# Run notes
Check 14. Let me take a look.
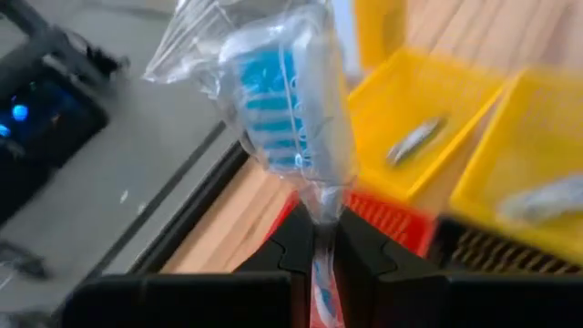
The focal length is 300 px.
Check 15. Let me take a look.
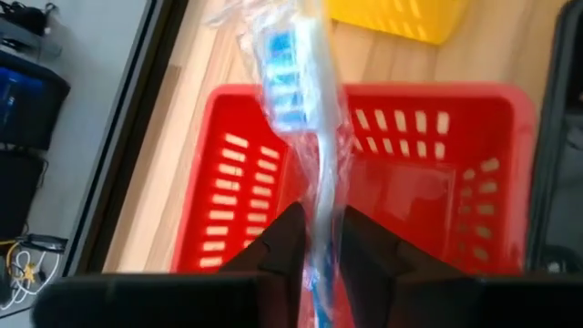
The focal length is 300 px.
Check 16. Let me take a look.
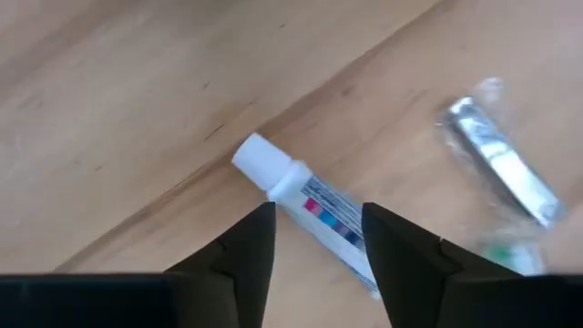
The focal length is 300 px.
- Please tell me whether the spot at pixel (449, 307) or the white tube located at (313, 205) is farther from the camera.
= white tube located at (313, 205)
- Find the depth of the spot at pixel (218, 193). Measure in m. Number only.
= 0.129
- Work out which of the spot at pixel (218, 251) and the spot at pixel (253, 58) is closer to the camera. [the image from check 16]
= spot at pixel (218, 251)
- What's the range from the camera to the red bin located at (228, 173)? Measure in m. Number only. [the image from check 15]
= 0.135
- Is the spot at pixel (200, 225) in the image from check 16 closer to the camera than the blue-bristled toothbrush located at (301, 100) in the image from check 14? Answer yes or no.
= no
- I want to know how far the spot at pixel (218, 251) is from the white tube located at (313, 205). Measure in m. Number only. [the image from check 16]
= 0.053
